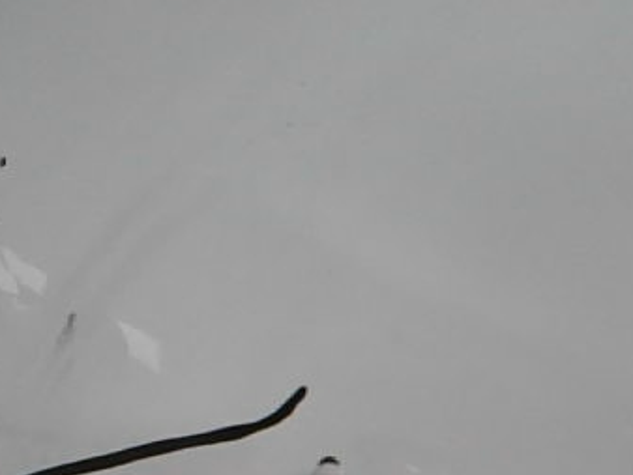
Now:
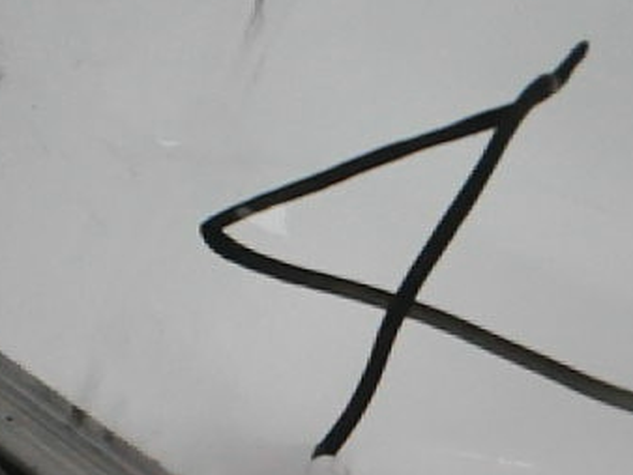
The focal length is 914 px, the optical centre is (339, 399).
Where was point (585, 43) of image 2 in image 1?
[303, 388]
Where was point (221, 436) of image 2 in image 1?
out of view
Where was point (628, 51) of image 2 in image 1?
[335, 394]
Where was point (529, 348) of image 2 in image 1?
out of view
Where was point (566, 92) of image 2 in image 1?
[293, 417]
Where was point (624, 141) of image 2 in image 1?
[332, 458]
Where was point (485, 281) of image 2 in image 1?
out of view
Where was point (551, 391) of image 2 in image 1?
out of view
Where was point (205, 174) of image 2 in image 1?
[17, 443]
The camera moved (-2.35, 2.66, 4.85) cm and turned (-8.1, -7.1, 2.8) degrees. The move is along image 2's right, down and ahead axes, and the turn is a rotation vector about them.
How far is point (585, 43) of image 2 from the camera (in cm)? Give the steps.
In image 1: (303, 388)
Lens distortion: small
Corrected for the turn = (303, 388) rotated by (8.1, 7.1, -2.8) degrees = (413, 256)
Parallax in y = 256 - 43 = 213 px
Pixels from centre = 256 - 399 = -143 px
Depth = (focal length * move down - pixels from centre * move ahead) / parallax = (914 * 2.66 - (-143) * 4.85) / 213 = (2431.24 - (-693.55)) / 213 = 3124.79 / 213 = 14.7 cm
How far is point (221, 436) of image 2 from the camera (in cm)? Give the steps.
In image 1: out of view, so can't triangulate
Estimated depth ~ 19.1 cm
